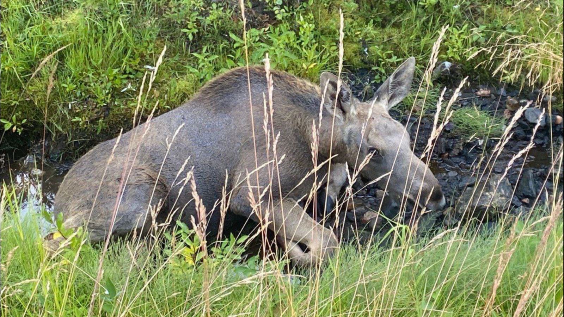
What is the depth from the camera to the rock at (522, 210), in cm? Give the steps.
Edges: (513, 210), (529, 210)
Physical size parallel to the image plane ~ 13.8 cm
Size in the image = 529 - 513 = 16 px
Focal length ~ 680 px
Depth = focal length * physical size / size in the image = 680 * 13.8 / 16 = 586.5 cm
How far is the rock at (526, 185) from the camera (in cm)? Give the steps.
Edges: (526, 168), (526, 197)
Physical size parallel to the image plane ~ 26.3 cm
Size in the image = 197 - 168 = 29 px
Depth = focal length * physical size / size in the image = 680 * 26.3 / 29 = 616.7 cm
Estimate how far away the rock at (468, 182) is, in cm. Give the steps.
Edges: (458, 184), (476, 178)
Physical size parallel to the image plane ~ 17.7 cm
Size in the image = sqrt((476 - 458)**2 + (184 - 178)**2) = 19 px
Depth = focal length * physical size / size in the image = 680 * 17.7 / 19 = 633.5 cm
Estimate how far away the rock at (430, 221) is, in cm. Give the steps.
Edges: (434, 211), (418, 235)
Physical size parallel to the image plane ~ 25.6 cm
Size in the image = sqrt((434 - 418)**2 + (235 - 211)**2) = 29 px
Depth = focal length * physical size / size in the image = 680 * 25.6 / 29 = 600.3 cm
